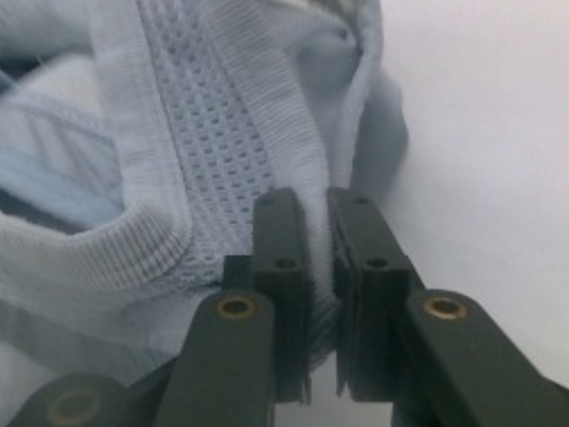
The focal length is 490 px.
the spot at pixel (513,315) vs the spot at pixel (62,297) nearer: the spot at pixel (62,297)
the spot at pixel (193,86) camera depth: 11.3 cm
the spot at pixel (500,269) depth (from camera): 15.8 cm
